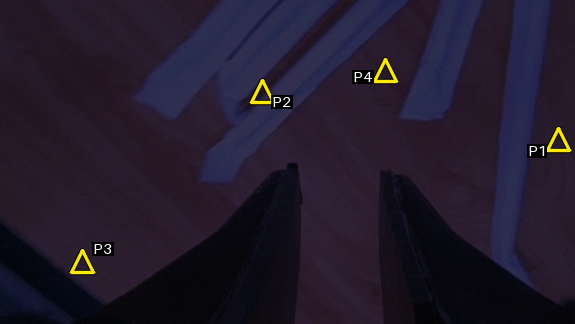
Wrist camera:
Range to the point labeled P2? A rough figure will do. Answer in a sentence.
That's 225mm.
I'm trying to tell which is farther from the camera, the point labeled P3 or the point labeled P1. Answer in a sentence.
The point labeled P3 is the more distant one.
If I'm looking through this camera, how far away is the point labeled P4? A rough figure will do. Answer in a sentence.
The depth is 220mm.
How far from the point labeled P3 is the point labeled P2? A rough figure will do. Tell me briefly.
Straight line: 110mm.
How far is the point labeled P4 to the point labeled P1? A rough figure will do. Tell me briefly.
Roughly 68mm.
